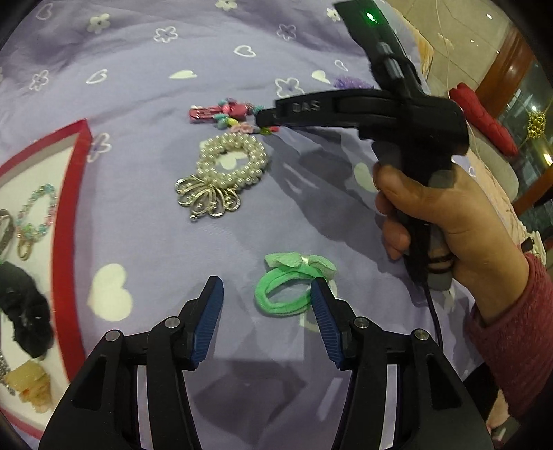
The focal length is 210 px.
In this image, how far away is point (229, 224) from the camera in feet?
0.484

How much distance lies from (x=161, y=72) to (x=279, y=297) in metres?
0.305

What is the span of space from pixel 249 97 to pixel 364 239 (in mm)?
197

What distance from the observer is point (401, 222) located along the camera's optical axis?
13.0 cm

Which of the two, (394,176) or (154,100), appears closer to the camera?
(394,176)

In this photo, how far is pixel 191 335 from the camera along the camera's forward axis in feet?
0.232

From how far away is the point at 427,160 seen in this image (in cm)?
8.8

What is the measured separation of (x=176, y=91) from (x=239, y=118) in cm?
9.2

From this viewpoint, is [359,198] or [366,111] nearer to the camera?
[366,111]

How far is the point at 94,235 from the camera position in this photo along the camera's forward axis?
0.397ft

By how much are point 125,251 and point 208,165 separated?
0.090 m

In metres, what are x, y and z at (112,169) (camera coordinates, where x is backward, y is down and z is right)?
(-0.150, -0.053, -0.138)

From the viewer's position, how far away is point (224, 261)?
0.134 m

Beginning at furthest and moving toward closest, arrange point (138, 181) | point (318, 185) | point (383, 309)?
point (318, 185), point (138, 181), point (383, 309)

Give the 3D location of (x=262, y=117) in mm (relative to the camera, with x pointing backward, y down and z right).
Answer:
(-181, -104, -3)

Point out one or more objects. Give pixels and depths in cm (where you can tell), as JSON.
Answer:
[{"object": "black scrunchie", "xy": [24, 308]}, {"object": "green hair tie", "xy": [294, 289]}, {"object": "purple bedspread", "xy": [156, 242], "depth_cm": 13.1}, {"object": "pastel bead bracelet", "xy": [36, 216]}]

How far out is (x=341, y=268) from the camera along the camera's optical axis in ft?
0.478

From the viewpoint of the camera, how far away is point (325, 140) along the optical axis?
0.212 meters
